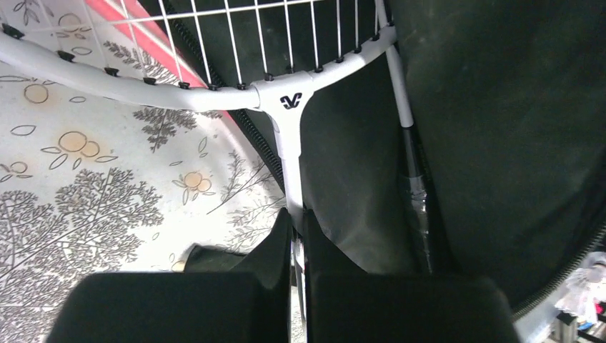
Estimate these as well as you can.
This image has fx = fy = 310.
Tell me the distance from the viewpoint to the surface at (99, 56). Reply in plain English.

The z-distance from the camera to the surface at (99, 56) is 138 millimetres.

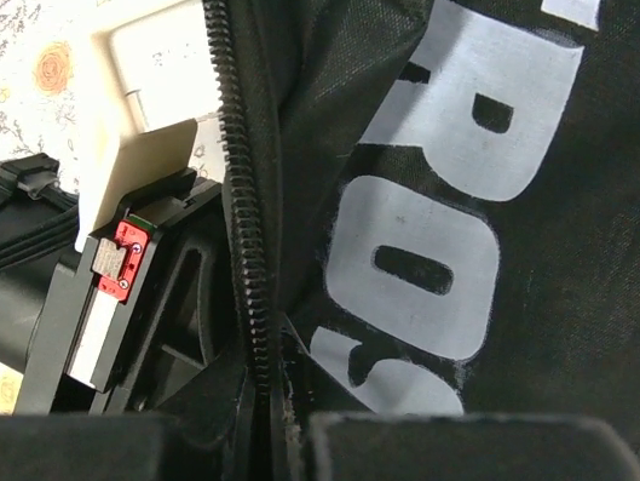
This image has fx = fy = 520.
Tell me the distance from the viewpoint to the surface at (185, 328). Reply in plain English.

The z-distance from the camera to the surface at (185, 328) is 142 millimetres.

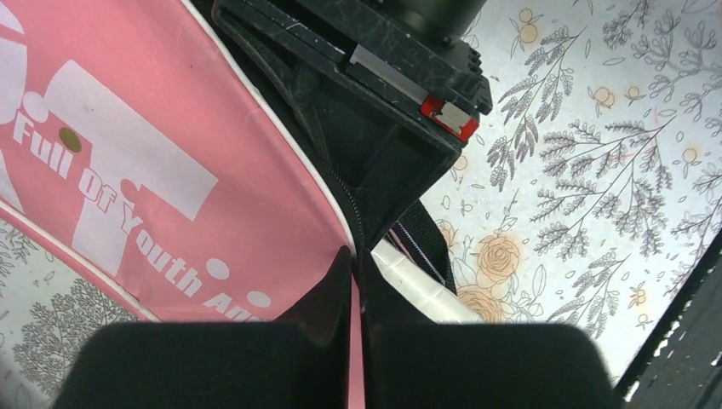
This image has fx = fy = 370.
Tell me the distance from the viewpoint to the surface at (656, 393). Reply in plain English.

The z-distance from the camera to the surface at (656, 393) is 239 millimetres.

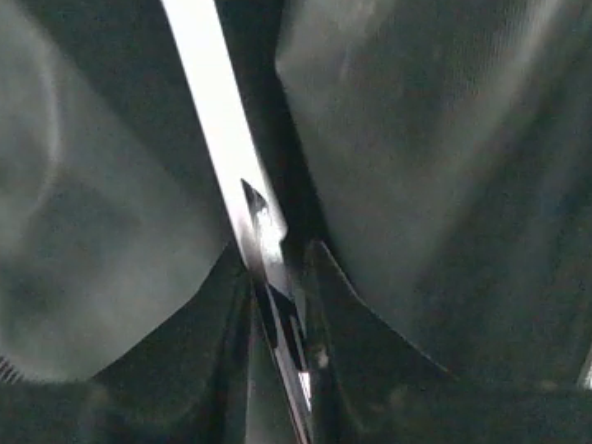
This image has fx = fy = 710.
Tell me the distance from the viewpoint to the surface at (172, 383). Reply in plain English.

The z-distance from the camera to the surface at (172, 383) is 78 millimetres.

